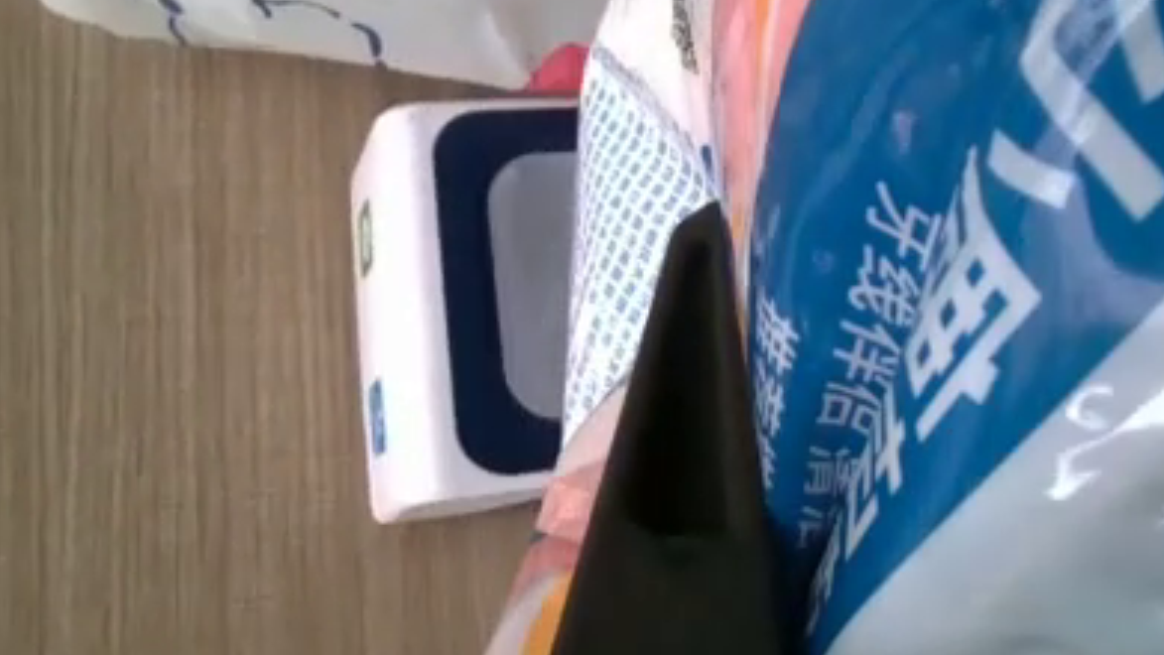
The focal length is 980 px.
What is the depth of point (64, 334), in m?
0.236
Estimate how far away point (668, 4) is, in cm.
11.9
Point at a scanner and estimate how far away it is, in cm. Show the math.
Position in the image: (462, 299)
Endpoints: (464, 102), (464, 513)
Apparent span = 513 - 102 = 411 px
Actual span ≈ 9.2 cm
Depth = focal length · actual span / apparent span = 980 · 9.2 / 411 = 21.9 cm
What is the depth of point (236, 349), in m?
0.248
